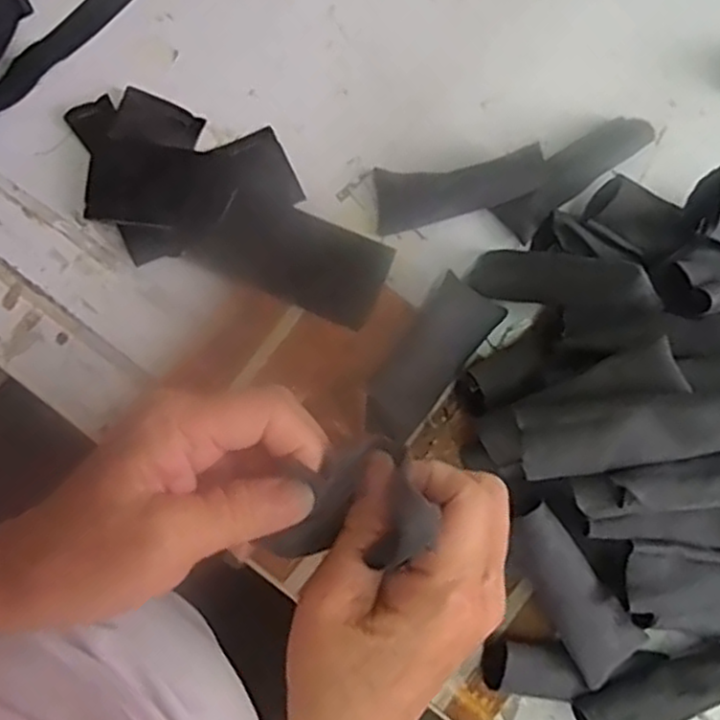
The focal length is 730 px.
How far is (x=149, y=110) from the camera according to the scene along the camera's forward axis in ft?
1.558

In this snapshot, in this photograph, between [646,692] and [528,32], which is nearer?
[646,692]

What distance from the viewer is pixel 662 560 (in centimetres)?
37.5

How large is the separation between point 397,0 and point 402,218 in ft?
0.525

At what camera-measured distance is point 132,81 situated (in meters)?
0.479

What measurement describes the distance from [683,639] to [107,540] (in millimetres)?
355

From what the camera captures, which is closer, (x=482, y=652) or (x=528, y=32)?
(x=482, y=652)

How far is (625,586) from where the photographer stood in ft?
1.234

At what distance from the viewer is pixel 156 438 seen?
233 millimetres

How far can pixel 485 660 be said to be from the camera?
1.327ft

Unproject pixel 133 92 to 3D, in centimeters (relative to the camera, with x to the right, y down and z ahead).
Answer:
(-14.9, -17.6, 47.6)

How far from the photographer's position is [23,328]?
18.06 inches

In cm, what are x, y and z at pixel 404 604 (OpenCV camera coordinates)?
(1.4, 7.8, 23.1)

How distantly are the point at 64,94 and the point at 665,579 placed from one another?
0.467m

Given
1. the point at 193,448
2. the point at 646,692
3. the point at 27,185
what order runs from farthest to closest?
the point at 27,185
the point at 646,692
the point at 193,448

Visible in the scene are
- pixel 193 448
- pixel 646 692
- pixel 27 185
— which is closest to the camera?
pixel 193 448

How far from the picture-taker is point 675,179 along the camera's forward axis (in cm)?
46.9

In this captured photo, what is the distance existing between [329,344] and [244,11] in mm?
242

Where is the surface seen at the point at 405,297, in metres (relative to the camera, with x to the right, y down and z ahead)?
(0.028, -0.039, 0.451)

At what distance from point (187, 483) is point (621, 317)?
257mm

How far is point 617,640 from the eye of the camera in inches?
15.28

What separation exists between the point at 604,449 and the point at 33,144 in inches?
15.74

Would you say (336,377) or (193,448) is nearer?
(193,448)
